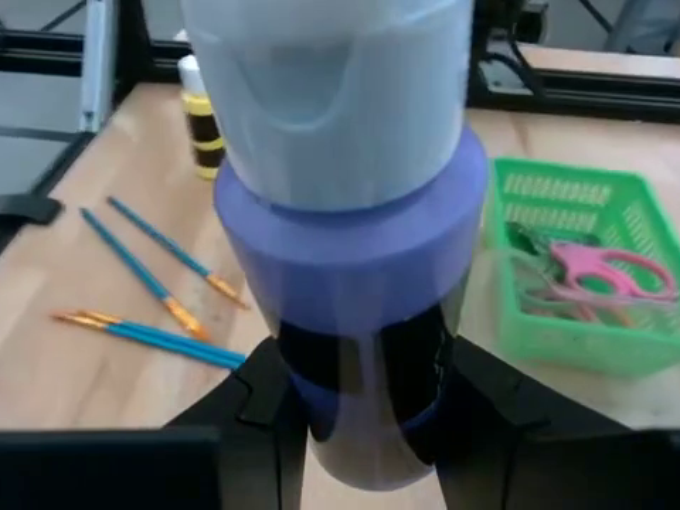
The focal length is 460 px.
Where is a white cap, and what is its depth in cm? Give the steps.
Location: (191, 89)
Opposite edges: (185, 56), (196, 94)
Size in pixels = √((196 - 185)² + (94 - 56)²) = 40 px
Real size ≈ 2.9 cm
Depth = focal length · real size / size in pixels = 460 · 2.9 / 40 = 33.4 cm
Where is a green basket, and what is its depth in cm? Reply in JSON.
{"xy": [570, 200], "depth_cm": 34.8}
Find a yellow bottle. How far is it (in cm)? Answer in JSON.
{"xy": [207, 140], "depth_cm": 37.8}
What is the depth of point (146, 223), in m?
0.365
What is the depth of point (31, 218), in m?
0.358
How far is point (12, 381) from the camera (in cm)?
26.8
